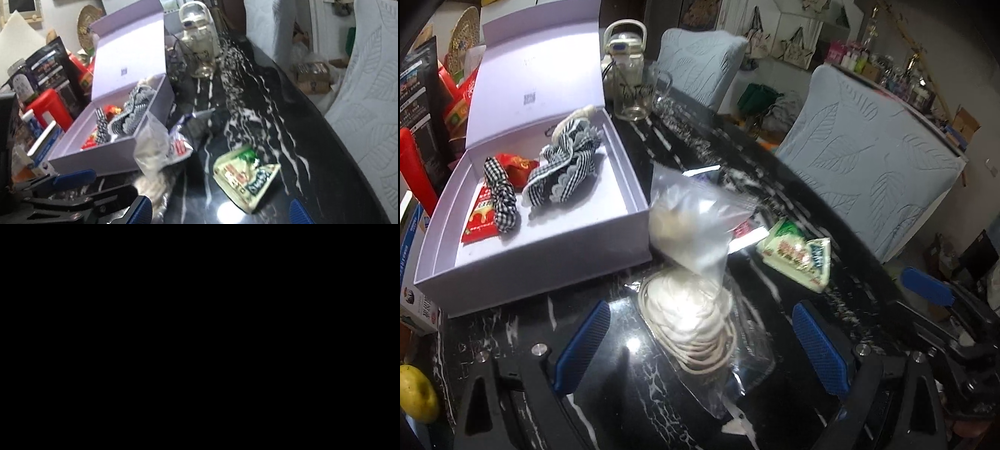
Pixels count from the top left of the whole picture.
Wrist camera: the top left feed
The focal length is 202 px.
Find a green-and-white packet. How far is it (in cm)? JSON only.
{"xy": [244, 177], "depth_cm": 21.4}
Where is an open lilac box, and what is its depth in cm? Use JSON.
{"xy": [118, 153], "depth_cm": 26.7}
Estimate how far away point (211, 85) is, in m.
0.451
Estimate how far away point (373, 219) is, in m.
0.150
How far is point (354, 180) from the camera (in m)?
0.192
